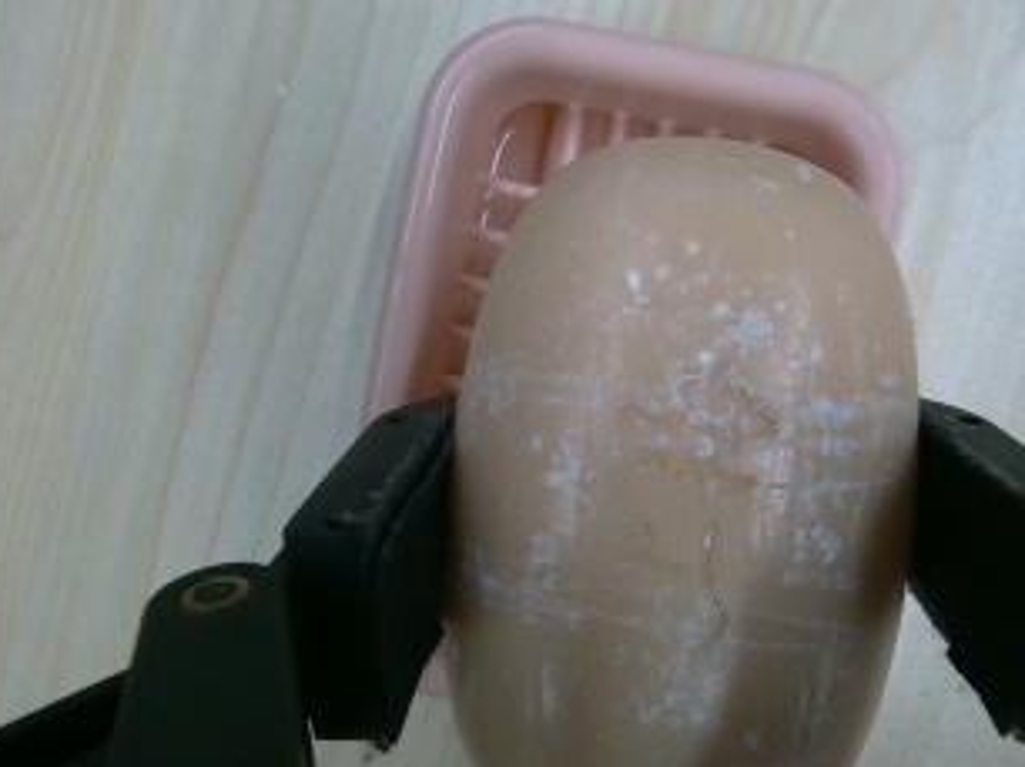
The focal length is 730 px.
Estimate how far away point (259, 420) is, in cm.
16.1
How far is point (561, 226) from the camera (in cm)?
8.1
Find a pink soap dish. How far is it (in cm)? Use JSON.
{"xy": [547, 92], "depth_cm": 13.1}
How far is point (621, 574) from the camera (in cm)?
7.5
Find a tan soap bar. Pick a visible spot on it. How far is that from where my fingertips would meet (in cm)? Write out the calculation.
Where the fingertips would meet: pixel (671, 450), depth ≈ 11.4 cm
Tan soap bar: pixel (685, 480), depth ≈ 7.5 cm
Ahead = object depth − fingertip depth = 7.5 − 11.4 = -3.9 cm
Right of the fingertips ≈ -0.2 cm
Down from the fingertips ≈ 0.1 cm
Straight-line distance = √(ahead² + right² + down²) = √((-3.9)² + (-0.2)² + 0.1²) = 3.9 cm
